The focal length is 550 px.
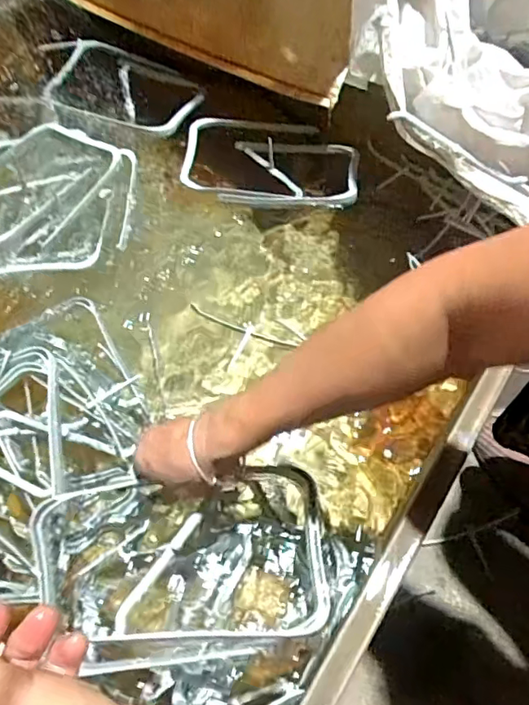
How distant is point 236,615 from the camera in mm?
474

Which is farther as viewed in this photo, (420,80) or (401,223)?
(401,223)

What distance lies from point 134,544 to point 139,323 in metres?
0.260

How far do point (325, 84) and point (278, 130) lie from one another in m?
0.103

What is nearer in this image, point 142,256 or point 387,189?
point 142,256

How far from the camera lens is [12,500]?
601 millimetres

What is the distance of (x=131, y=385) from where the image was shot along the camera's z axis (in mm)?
610

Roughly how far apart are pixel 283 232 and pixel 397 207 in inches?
6.25

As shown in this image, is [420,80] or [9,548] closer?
[9,548]

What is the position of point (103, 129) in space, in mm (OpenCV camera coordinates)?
(-244, -338, 840)

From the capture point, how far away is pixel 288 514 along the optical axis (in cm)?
53.2

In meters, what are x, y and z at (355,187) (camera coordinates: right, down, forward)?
(0.124, -0.223, 0.748)

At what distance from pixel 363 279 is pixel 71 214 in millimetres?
399

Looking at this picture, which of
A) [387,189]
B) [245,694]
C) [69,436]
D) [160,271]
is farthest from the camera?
[387,189]

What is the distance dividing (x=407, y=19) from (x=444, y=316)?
1.959 feet

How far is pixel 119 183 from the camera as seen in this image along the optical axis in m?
0.774

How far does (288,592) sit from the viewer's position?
1.613ft

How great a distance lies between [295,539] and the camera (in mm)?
517

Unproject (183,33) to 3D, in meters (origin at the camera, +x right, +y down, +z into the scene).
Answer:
(-0.123, -0.489, 0.850)

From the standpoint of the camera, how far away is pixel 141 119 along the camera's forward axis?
860mm

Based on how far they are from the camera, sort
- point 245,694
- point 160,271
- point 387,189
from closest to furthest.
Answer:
1. point 245,694
2. point 160,271
3. point 387,189

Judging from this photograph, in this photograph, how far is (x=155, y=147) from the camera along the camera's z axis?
2.674 feet
